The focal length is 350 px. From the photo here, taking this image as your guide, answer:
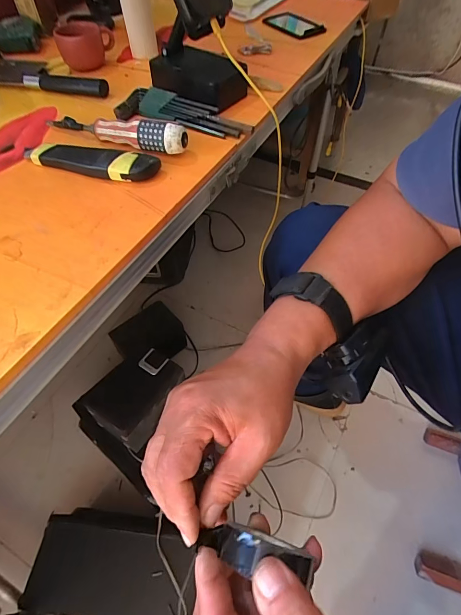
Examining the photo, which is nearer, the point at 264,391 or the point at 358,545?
the point at 264,391

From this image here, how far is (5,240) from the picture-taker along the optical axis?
1.041ft

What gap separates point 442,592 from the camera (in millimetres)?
576

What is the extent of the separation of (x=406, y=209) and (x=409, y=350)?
16.4 cm

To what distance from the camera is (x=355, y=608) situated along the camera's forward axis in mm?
567

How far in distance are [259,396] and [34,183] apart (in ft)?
1.069

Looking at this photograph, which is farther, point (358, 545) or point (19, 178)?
point (358, 545)

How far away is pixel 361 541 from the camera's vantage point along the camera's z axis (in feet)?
2.023

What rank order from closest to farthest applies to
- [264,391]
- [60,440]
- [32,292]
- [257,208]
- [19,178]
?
[264,391]
[32,292]
[19,178]
[60,440]
[257,208]

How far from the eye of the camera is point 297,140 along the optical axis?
0.891 m

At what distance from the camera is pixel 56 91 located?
48.0cm

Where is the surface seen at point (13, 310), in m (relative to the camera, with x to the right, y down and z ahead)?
(-0.168, 0.002, 0.268)

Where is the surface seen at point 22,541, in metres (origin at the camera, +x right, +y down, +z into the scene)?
(-0.368, 0.414, 0.616)

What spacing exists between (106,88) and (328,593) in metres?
0.840

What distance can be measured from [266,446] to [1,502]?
66.1cm

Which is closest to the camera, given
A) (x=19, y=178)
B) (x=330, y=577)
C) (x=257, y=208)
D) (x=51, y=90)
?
(x=19, y=178)

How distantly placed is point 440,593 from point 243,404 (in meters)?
0.641

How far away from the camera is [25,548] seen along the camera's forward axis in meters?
0.610

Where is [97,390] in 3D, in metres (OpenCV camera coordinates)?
(-0.221, 0.139, 0.579)

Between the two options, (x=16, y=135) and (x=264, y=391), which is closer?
(x=264, y=391)

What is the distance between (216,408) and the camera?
21.8cm

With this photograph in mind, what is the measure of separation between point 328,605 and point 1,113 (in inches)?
34.72

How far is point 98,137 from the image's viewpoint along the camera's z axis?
40.4 centimetres
